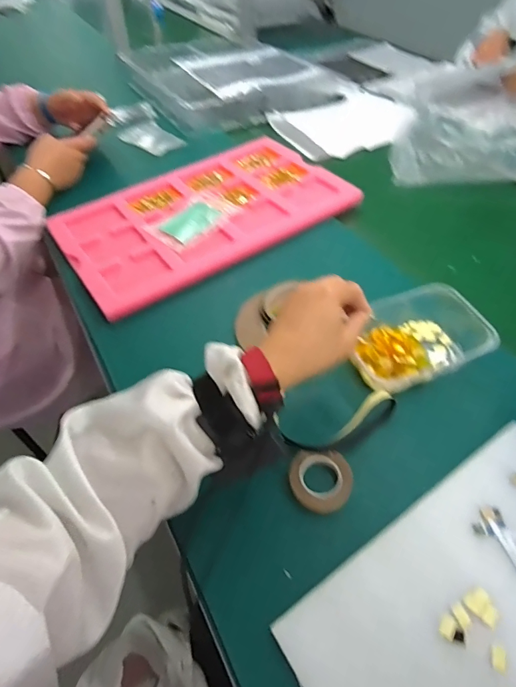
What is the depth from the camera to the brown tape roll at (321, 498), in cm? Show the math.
Edges: (288, 481), (353, 481)
Actual size parallel to the image plane ≈ 6.7 cm
Size in pixels = 353 - 288 = 65 px
Focal length ≈ 410 px
Distance = focal length · actual size / size in pixels = 410 · 6.7 / 65 = 42.3 cm
